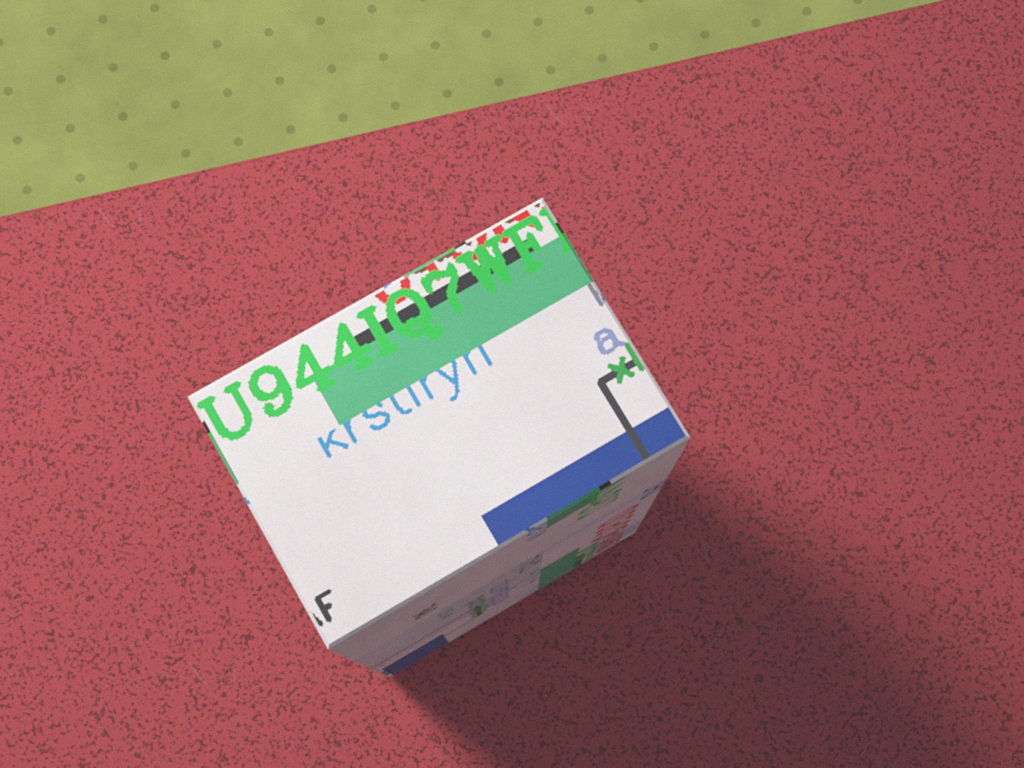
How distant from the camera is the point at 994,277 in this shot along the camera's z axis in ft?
1.854

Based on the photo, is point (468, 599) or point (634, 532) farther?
point (634, 532)

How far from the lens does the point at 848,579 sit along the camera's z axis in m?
0.544

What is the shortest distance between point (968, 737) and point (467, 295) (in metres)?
0.257

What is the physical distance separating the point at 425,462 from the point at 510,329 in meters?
0.036

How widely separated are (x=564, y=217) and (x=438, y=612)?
0.618ft

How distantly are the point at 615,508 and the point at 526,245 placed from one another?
3.30 inches

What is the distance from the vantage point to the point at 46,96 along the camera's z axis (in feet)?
4.149

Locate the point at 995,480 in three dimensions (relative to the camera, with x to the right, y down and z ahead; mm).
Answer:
(159, 32, 551)

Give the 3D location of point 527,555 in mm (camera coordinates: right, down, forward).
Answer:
(4, 43, 416)

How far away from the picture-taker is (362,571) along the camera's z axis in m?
0.366

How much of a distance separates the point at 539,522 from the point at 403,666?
0.175 metres

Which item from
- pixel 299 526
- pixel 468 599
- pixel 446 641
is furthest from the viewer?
pixel 446 641

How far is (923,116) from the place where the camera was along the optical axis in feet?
1.894

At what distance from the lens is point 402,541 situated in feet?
1.204

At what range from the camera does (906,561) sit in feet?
1.790

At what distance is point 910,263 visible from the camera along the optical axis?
0.566 meters

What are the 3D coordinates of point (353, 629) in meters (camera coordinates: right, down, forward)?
(-0.034, 0.053, 0.363)

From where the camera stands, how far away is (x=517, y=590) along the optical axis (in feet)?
1.639

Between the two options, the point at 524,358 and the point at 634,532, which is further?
the point at 634,532

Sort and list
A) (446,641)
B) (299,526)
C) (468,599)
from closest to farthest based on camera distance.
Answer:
1. (299,526)
2. (468,599)
3. (446,641)

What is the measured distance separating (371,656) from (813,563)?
17.5 cm

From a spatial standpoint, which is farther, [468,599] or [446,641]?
[446,641]
